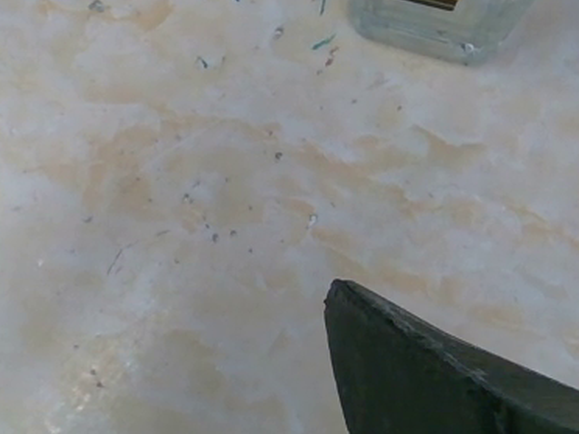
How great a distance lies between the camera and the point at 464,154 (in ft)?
0.943

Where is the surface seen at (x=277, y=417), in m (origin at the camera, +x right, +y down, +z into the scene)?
(-0.006, 0.077, 0.264)

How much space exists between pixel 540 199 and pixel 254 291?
11.5 cm

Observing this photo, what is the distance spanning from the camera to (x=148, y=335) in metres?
0.269

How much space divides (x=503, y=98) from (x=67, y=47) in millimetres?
187

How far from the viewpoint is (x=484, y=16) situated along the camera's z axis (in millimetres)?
260

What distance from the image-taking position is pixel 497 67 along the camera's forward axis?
29.6cm

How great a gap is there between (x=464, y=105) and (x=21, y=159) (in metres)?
0.189

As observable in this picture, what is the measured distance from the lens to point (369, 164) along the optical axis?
0.286m

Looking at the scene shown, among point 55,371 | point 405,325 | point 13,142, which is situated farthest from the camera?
point 13,142

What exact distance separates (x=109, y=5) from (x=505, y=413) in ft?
0.876

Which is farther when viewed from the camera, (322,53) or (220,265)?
(322,53)

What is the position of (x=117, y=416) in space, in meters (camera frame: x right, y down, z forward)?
(-0.068, 0.080, 0.262)

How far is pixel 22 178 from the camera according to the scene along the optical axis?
28.2 centimetres

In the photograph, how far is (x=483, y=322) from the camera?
0.273m

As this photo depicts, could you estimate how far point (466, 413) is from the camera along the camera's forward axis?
9.5 cm

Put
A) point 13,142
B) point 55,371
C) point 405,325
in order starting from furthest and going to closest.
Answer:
point 13,142 > point 55,371 > point 405,325

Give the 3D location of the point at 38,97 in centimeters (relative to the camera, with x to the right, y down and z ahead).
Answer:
(-11.4, -5.5, 29.0)

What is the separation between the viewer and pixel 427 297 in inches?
10.83

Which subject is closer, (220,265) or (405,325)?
(405,325)

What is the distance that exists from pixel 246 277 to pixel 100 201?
7.0 centimetres

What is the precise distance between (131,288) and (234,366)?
5.2 cm
